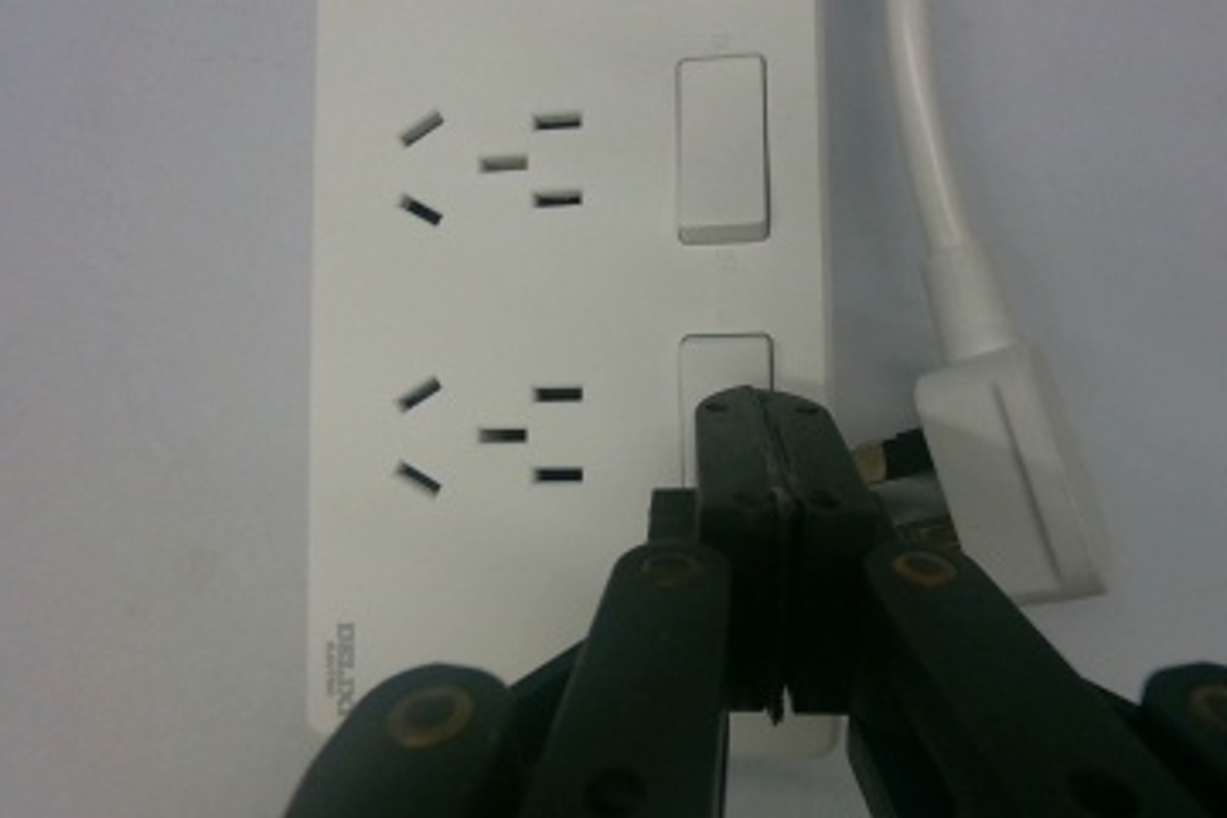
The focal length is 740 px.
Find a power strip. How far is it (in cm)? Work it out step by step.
Pixel: (574, 236)
Endpoints: (315, 366), (826, 366)
Span in pixels = 826 − 315 = 511 px
Real span ≈ 8.3 cm
Depth = focal length × real span / span in pixels = 740 × 8.3 / 511 = 12.0 cm
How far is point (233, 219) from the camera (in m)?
0.153
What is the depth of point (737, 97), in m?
0.114
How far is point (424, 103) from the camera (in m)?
0.123
